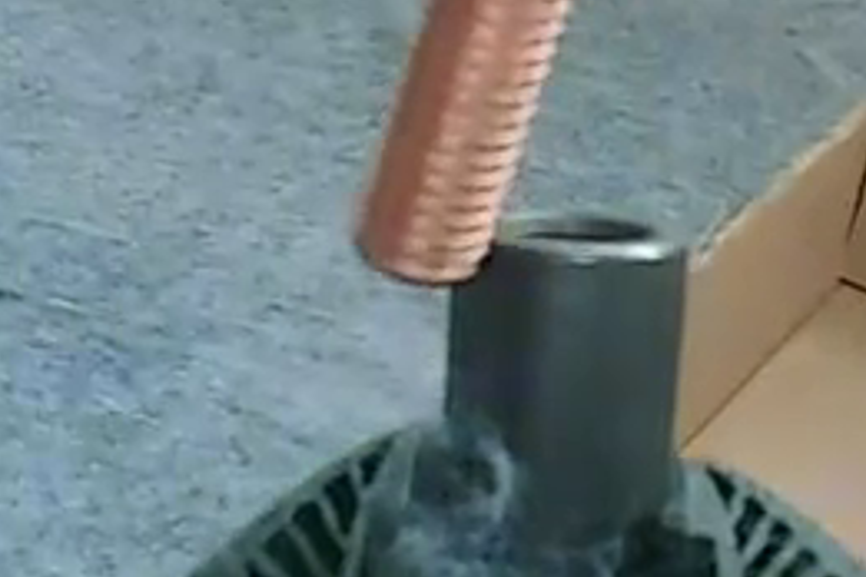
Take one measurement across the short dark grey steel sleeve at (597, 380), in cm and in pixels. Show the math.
Actual span ≈ 1.7 cm
Opposite edges: (449, 374), (678, 384)
Span in pixels = sqrt((678 - 449)^2 + (384 - 374)^2) = 229 px
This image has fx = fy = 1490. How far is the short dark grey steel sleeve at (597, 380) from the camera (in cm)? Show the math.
Depth = focal length * actual span / span in pixels = 1490 * 1.7 / 229 = 11.1 cm
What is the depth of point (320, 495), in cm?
11.0
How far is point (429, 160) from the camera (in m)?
0.10
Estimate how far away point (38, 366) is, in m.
0.30
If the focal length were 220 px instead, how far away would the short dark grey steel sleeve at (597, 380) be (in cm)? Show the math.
Depth = focal length * actual span / span in pixels = 220 * 1.7 / 229 = 1.6 cm
